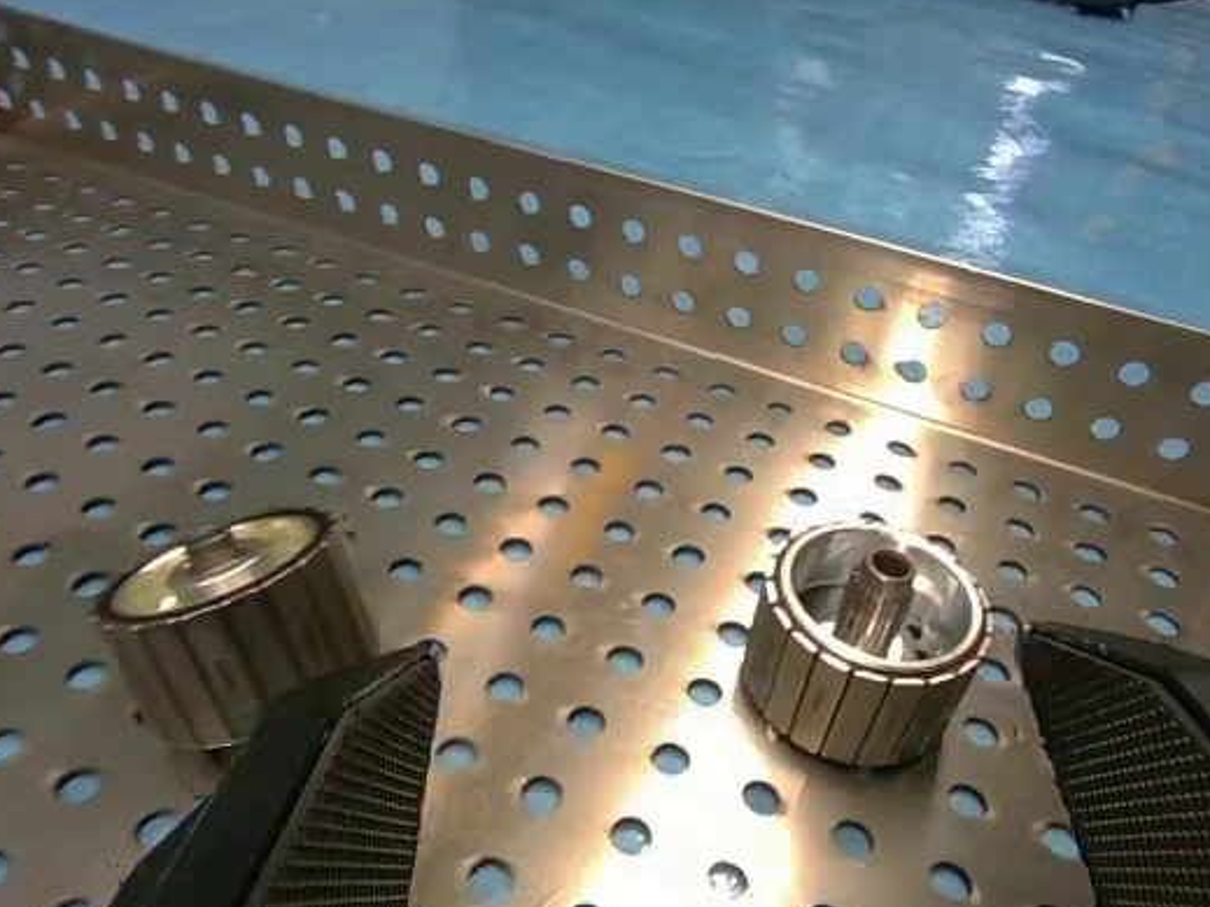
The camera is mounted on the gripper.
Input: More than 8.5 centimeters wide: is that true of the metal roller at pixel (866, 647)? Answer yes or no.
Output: no
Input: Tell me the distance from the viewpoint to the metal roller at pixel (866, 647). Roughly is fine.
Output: 15 centimeters
